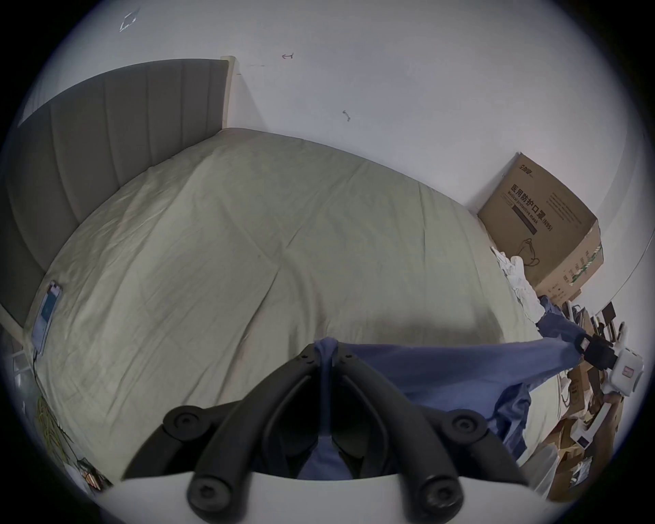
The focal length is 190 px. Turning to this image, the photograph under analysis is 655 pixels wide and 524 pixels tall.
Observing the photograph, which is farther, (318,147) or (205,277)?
(318,147)

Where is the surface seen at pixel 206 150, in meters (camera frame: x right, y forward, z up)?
(-0.422, 0.516, 0.392)

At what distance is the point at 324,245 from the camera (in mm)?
359

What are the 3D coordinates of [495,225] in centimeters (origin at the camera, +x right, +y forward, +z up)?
(91.7, 78.7, 20.4)

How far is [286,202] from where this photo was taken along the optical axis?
413 mm

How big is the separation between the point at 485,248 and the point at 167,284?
983 millimetres

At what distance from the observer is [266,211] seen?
0.375 meters

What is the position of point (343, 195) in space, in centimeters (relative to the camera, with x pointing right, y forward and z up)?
(4.3, 50.4, 18.4)

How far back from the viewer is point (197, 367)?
17.2 cm

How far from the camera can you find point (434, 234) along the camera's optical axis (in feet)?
1.723

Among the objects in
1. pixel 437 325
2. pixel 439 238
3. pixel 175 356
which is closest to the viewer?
pixel 175 356

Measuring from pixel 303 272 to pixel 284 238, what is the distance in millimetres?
78

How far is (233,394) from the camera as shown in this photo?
16.9 cm

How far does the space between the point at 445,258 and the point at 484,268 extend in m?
0.221

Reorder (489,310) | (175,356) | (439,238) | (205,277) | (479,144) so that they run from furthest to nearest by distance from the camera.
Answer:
(479,144)
(439,238)
(489,310)
(205,277)
(175,356)

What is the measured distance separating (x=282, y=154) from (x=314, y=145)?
0.718 ft

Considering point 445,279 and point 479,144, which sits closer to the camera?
point 445,279

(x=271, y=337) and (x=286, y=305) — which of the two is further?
(x=286, y=305)

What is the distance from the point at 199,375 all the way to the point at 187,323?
0.070 metres

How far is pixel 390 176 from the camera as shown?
74.5 centimetres

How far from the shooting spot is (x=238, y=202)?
37.0 cm

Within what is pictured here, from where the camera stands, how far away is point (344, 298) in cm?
29.7

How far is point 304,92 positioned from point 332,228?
2.407 feet
